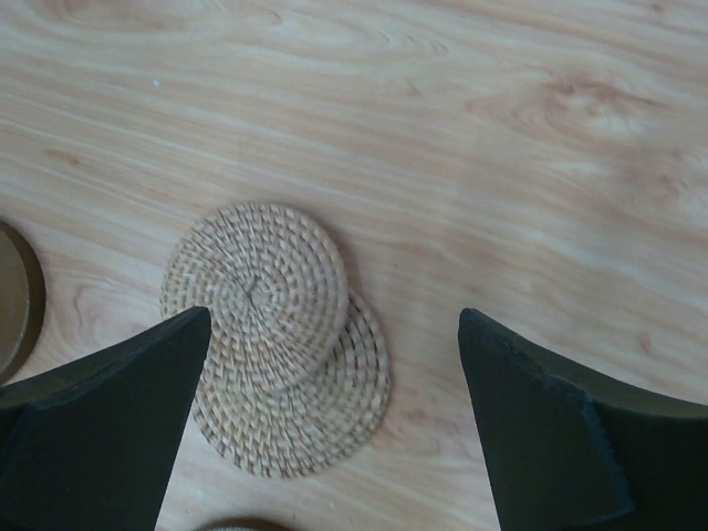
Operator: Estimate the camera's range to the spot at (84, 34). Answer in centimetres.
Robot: roughly 25.8 cm
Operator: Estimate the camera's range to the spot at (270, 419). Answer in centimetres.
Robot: roughly 22.0 cm
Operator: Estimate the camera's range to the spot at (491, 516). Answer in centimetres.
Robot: roughly 20.3 cm
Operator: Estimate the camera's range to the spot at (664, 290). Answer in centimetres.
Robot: roughly 20.2 cm
